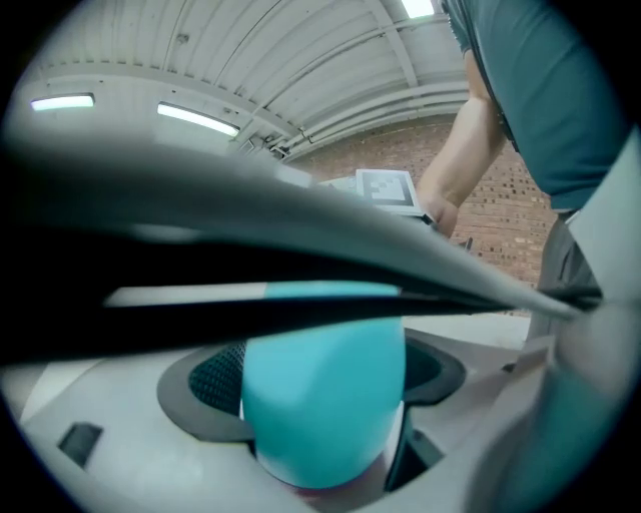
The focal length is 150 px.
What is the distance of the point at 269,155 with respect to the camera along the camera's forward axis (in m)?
2.44
